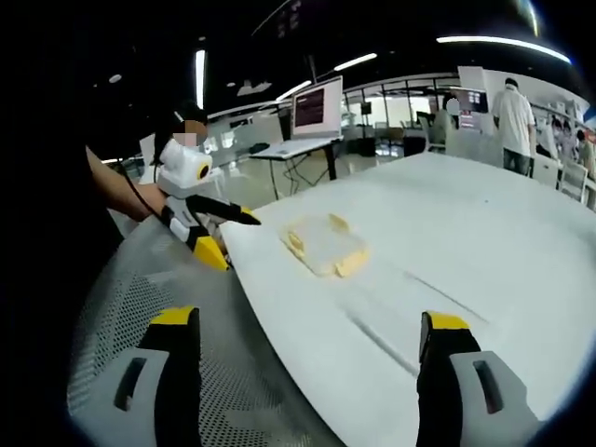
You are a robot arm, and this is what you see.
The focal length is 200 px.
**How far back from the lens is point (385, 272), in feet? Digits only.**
0.9

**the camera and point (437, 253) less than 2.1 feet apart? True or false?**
True

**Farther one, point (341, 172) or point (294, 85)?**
point (294, 85)

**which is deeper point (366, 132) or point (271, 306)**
point (366, 132)

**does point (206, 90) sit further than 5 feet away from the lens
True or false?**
True

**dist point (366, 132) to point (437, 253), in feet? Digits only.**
17.8

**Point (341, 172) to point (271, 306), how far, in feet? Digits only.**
12.7

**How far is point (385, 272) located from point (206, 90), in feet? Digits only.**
17.9

